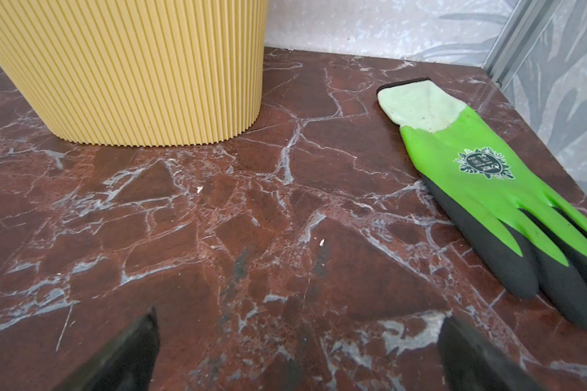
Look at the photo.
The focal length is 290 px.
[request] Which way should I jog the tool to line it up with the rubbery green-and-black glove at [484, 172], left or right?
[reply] right
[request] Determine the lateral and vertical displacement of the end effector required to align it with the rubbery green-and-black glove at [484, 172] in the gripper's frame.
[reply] right: 6.4 in, then down: 1.0 in
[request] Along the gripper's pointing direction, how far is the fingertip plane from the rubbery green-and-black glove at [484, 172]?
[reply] about 5.8 in
